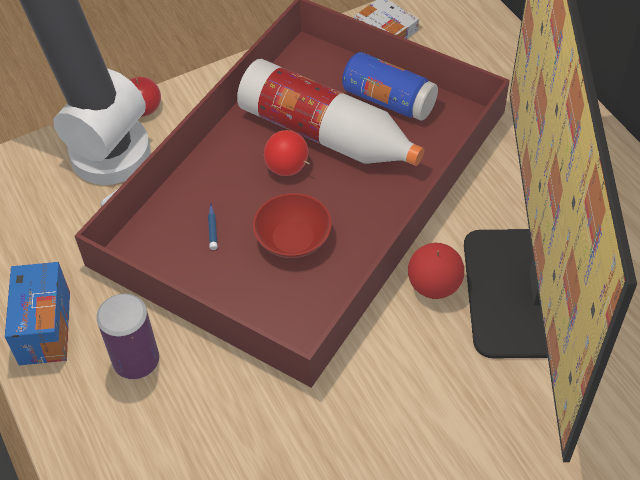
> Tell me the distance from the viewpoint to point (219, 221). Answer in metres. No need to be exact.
1.6
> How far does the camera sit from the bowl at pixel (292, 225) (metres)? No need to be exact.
1.6
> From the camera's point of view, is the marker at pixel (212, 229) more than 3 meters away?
no
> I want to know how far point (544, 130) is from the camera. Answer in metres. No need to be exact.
1.4
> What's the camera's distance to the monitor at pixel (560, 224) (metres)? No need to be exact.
1.3
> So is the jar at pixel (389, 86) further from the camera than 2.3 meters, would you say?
no
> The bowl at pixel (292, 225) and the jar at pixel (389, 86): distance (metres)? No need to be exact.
0.3
